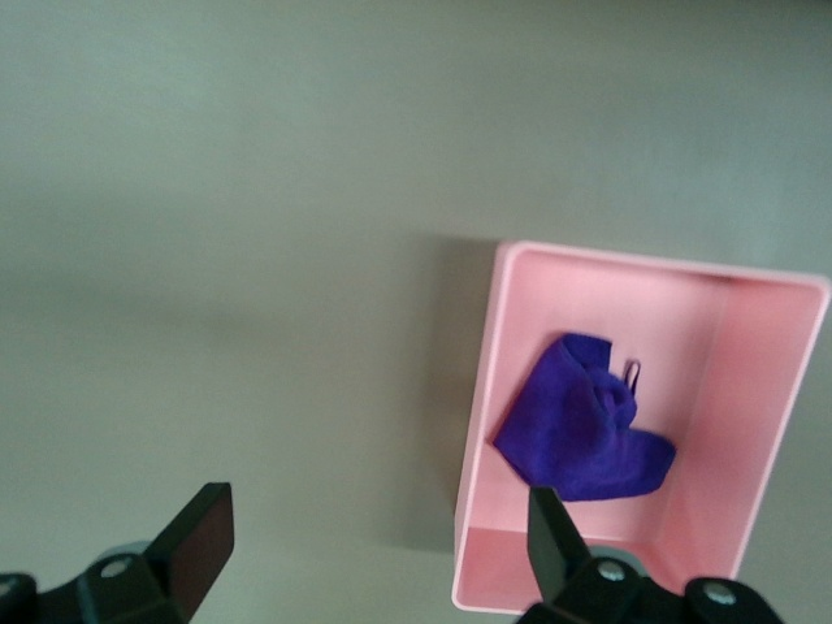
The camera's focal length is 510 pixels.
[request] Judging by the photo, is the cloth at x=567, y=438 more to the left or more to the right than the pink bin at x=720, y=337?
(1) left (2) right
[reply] (1) left
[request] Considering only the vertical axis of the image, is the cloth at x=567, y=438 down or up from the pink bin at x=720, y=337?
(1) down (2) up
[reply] (1) down
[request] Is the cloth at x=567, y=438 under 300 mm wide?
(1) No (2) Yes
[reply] (2) Yes
